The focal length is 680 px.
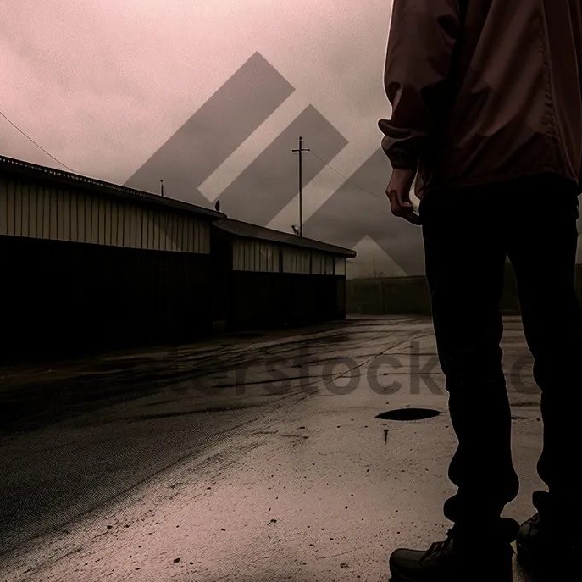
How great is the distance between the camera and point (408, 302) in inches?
1933

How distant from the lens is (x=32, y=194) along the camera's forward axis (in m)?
12.3

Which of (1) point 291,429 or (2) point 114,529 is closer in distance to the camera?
(2) point 114,529

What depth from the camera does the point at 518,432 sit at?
3320 millimetres

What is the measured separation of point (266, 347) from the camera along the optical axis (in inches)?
437

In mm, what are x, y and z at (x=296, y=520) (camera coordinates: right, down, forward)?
(25, 708, 2233)

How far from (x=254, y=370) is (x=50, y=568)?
16.7ft

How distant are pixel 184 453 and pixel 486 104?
226 cm

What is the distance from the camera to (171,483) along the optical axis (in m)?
2.78

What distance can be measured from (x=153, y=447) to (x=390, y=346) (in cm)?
669

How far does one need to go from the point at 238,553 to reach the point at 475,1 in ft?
5.33

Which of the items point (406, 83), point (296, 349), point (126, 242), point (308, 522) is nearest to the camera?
point (406, 83)

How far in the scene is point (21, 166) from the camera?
38.5ft

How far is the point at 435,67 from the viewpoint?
1619 mm

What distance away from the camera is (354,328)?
18.8 metres

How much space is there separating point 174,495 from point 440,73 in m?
1.79

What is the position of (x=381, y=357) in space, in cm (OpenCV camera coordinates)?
(107, 77, 808)

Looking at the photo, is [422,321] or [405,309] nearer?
[422,321]

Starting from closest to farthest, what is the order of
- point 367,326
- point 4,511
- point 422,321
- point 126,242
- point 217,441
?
point 4,511
point 217,441
point 126,242
point 367,326
point 422,321

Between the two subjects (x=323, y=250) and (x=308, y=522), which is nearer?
(x=308, y=522)

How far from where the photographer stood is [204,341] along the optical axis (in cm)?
1409

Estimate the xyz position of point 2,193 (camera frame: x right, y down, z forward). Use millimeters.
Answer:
(-4750, -1652, 11733)

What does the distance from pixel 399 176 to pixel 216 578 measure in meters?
1.12
